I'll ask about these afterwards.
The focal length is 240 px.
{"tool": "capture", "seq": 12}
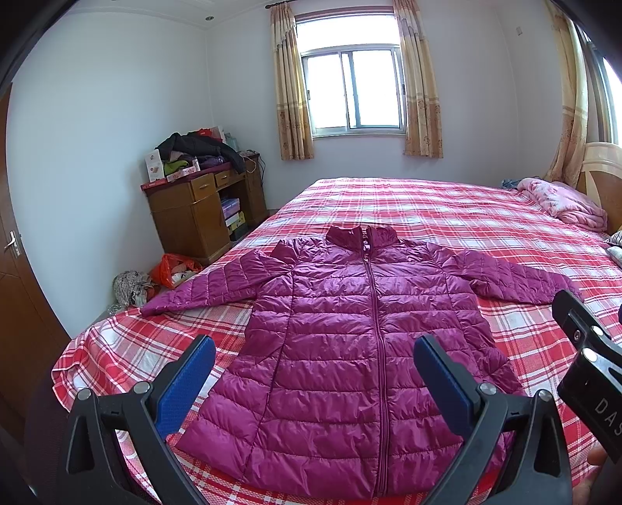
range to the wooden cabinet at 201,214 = 160.9 centimetres
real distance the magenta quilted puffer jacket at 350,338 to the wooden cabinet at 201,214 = 162.4 centimetres
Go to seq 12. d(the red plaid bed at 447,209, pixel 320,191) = 65.8 centimetres
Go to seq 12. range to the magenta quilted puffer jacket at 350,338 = 34.4 centimetres
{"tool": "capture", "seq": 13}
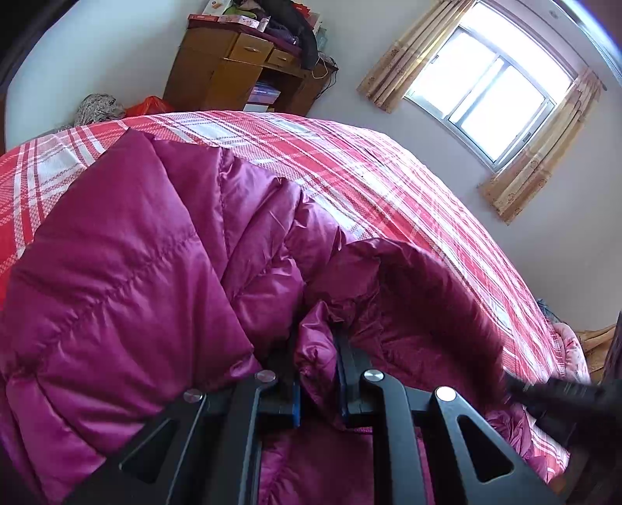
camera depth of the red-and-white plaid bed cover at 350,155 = 35.8 centimetres
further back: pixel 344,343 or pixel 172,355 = pixel 344,343
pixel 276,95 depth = 135.6 centimetres
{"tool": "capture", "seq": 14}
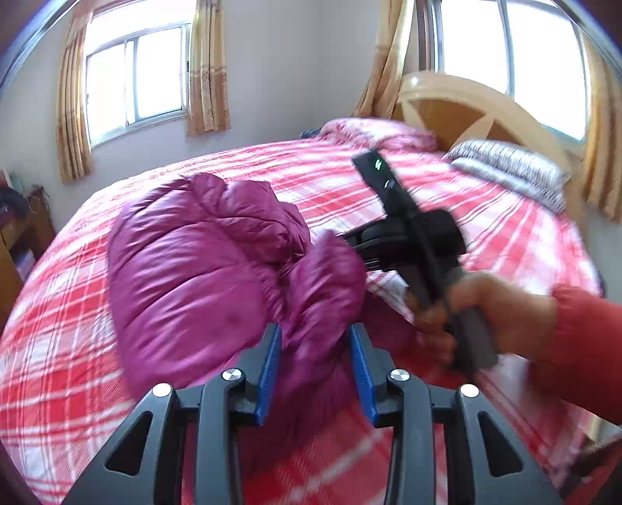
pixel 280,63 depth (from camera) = 159.3 centimetres
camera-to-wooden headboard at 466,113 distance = 92.4 centimetres
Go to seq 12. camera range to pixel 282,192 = 248.8 centimetres
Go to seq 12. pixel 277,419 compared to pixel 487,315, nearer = pixel 277,419
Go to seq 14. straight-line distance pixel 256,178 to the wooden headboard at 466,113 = 121.1 centimetres
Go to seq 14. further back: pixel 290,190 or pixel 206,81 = pixel 206,81
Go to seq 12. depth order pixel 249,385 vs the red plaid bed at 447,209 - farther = the red plaid bed at 447,209
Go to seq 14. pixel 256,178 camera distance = 67.4 centimetres
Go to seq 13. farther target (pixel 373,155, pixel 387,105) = pixel 387,105
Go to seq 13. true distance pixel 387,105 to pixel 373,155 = 145.1 centimetres
